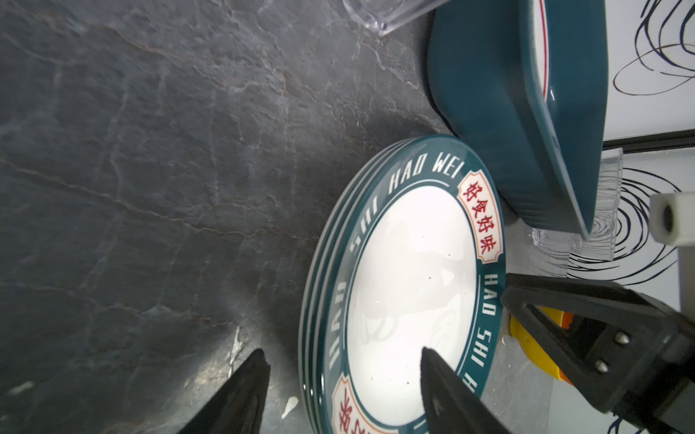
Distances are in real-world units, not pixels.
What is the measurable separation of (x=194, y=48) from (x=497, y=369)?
17.09 inches

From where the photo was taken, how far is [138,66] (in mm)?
84

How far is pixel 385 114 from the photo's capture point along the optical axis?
0.534ft

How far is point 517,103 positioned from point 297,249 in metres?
0.153

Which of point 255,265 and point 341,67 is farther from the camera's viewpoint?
point 341,67

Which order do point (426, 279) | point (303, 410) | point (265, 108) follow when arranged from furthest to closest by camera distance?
1. point (426, 279)
2. point (303, 410)
3. point (265, 108)

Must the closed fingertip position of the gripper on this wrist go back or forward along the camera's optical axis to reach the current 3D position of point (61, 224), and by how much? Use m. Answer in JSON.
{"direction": "back", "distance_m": 0.020}

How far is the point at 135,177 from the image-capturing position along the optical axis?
0.277 feet

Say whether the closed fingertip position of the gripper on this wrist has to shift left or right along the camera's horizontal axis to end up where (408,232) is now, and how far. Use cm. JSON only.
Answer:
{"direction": "right", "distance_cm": 4.1}

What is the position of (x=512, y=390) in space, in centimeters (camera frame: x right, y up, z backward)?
(25.9, -24.6, -37.4)

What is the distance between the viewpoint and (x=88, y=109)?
7.7 cm

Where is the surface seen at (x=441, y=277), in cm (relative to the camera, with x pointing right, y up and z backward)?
(7.4, -4.1, -18.5)

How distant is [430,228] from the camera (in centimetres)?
17.0

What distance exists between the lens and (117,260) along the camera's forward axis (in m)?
0.082

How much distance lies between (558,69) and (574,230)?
23.3 cm

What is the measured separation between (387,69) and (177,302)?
0.170m

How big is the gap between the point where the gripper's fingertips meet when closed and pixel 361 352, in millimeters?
44

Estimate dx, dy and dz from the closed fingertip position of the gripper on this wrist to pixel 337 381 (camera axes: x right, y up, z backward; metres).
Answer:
(-0.003, -0.017, -0.015)

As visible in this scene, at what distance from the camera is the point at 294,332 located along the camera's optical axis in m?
0.127

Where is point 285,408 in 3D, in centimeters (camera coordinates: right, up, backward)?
(-3.1, -9.1, -12.6)

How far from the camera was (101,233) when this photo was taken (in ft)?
0.262

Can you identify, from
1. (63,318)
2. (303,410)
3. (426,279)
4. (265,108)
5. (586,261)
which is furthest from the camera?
(586,261)

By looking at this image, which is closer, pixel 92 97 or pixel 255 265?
pixel 92 97

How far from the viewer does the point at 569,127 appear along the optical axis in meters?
0.376

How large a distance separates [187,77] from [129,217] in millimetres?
53

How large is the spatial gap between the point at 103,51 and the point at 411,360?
0.680ft

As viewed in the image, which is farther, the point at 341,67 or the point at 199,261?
the point at 341,67
